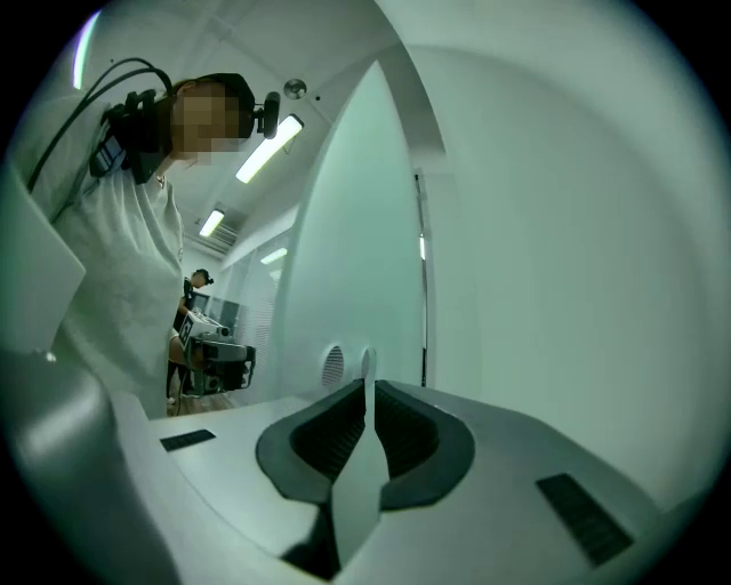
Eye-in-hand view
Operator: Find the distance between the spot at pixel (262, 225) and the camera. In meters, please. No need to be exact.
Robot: 2.66 m
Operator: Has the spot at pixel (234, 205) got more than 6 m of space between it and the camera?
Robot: no
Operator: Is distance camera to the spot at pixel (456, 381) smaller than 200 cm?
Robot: yes
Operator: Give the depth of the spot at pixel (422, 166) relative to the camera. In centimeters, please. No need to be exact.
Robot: 112 cm
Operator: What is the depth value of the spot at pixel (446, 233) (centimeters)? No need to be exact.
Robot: 89 cm
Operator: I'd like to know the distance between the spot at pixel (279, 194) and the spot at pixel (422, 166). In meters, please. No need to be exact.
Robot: 2.66 m
